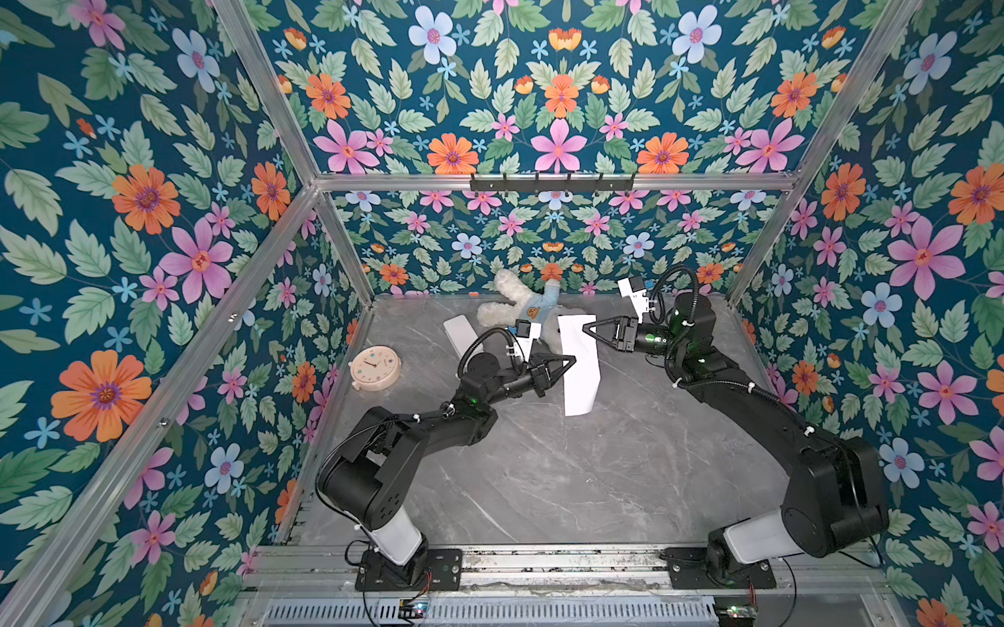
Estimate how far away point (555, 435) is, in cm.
93.4
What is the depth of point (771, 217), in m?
1.028
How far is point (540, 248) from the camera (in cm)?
113.1
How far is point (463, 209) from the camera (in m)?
1.025
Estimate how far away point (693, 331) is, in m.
0.619
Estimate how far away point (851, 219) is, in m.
0.818
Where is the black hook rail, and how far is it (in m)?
(505, 185), 0.935 m
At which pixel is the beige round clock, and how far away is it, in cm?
(373, 368), 102.3 cm
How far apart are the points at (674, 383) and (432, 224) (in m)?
0.768
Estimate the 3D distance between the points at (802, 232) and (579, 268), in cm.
58.1
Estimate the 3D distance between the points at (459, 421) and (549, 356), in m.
0.219
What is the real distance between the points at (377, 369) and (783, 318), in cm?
110.1
